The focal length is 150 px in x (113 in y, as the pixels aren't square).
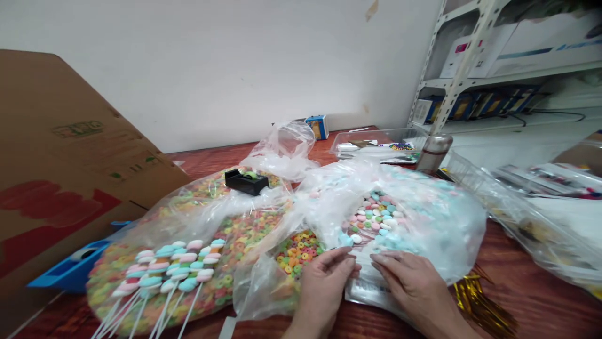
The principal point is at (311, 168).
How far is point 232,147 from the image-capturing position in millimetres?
1158

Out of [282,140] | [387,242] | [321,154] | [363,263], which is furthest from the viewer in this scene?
[321,154]

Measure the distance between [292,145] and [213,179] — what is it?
1.246 ft

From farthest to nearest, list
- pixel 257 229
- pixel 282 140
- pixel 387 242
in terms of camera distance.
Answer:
1. pixel 282 140
2. pixel 257 229
3. pixel 387 242

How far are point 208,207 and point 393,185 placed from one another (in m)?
0.533

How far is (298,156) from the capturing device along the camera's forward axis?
652mm

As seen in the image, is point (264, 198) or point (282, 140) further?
point (282, 140)

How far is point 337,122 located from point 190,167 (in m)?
1.087

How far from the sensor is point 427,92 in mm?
903

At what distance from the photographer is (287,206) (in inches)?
17.37

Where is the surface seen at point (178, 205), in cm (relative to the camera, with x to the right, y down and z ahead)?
(-44.6, 16.5, 49.8)

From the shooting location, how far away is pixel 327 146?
896 mm

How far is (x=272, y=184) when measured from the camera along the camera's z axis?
51.2 centimetres

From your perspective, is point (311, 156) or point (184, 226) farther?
point (311, 156)

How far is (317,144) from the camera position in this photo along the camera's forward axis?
95.9 cm

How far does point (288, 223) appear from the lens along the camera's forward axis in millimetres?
366

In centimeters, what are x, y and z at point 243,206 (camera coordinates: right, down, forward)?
(-18.5, 14.0, 40.9)

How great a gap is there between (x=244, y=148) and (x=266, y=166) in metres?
0.760

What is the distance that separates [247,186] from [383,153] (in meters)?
0.551

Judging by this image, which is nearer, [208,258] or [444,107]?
[208,258]

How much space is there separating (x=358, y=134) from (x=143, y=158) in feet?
3.165

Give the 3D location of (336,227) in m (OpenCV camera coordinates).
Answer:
(0.068, 0.203, 0.384)

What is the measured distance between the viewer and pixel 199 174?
2.687 ft
